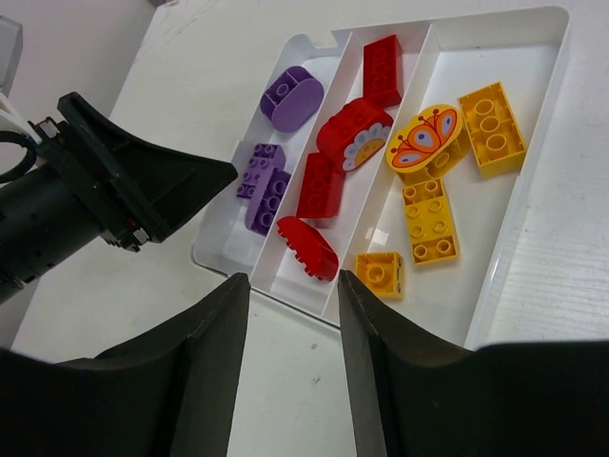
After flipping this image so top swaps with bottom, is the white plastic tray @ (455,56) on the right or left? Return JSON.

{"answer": "right"}

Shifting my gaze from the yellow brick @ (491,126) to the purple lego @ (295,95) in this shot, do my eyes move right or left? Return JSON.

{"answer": "left"}

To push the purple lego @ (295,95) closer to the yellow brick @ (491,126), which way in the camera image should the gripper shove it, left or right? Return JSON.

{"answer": "right"}

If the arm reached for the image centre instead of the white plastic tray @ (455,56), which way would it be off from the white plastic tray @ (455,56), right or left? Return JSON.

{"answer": "left"}

